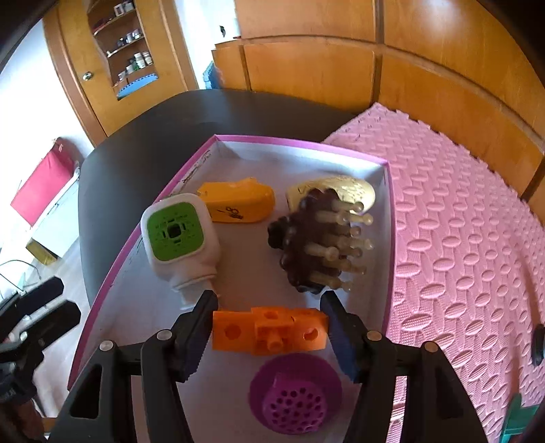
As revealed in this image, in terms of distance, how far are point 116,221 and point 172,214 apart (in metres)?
0.22

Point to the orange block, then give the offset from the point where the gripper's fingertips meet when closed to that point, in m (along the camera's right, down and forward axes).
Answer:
(268, 329), offset (-0.001, 0.007, -0.036)

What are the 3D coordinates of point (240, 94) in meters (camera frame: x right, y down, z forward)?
(-0.078, -0.404, 0.490)

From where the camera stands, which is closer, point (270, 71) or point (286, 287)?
point (286, 287)

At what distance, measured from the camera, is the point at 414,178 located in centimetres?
19.2

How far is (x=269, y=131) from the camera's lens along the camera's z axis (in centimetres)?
32.2

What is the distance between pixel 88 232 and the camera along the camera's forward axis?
0.864ft

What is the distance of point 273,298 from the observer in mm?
137

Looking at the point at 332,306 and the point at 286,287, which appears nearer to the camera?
the point at 332,306

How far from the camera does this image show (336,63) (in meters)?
0.30

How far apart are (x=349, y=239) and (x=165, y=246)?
0.11 m

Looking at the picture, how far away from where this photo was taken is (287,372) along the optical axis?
0.11 metres

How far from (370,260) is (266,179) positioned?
0.12 metres

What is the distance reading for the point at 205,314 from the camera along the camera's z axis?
3.59 inches

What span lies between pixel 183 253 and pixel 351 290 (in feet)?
0.37

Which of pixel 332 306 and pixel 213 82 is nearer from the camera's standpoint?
pixel 332 306

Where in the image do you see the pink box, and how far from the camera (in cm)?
[389,245], 12.1 cm

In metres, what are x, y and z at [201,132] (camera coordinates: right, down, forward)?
(-0.135, -0.213, 0.369)

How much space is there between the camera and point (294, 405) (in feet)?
0.22
